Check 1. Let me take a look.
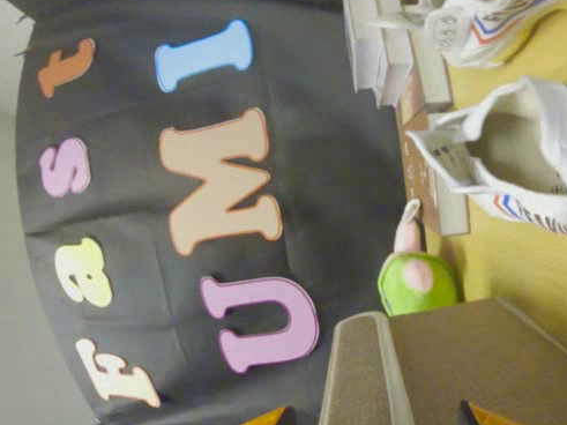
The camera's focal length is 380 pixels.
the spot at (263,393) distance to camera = 102.3 cm
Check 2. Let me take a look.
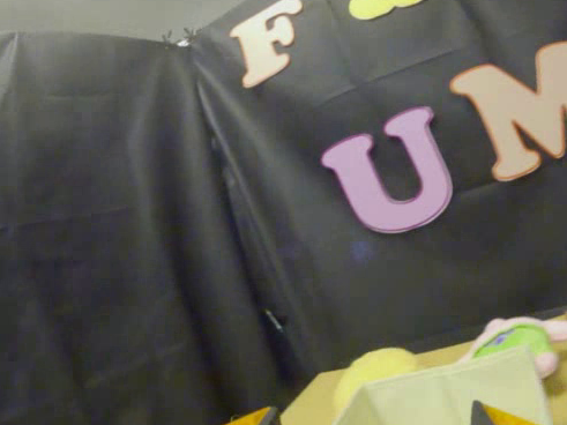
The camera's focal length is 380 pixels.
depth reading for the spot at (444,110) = 85.0 cm
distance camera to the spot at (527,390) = 28.3 cm
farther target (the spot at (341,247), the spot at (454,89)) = the spot at (341,247)
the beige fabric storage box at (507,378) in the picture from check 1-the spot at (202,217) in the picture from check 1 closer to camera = the beige fabric storage box at (507,378) in the picture from check 1
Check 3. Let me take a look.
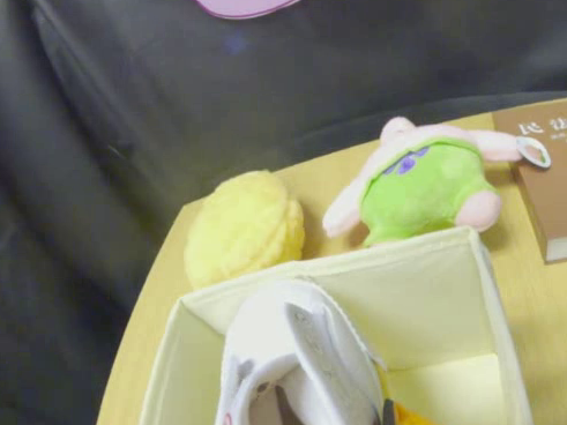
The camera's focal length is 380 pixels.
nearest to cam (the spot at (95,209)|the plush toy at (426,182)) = the plush toy at (426,182)
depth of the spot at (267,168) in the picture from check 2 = 110.5 cm
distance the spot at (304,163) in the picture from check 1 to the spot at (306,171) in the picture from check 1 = 2.5 cm
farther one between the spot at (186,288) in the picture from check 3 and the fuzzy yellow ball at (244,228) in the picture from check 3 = the spot at (186,288) in the picture from check 3
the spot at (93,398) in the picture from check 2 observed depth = 62.9 cm
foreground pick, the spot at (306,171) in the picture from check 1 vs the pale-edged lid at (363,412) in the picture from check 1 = the pale-edged lid at (363,412) in the picture from check 1
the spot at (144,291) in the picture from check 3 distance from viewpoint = 65.0 cm
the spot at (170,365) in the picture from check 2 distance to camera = 77.3 cm
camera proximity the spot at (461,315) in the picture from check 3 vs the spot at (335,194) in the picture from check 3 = the spot at (461,315) in the picture from check 3
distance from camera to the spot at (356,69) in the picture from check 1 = 54.3 cm
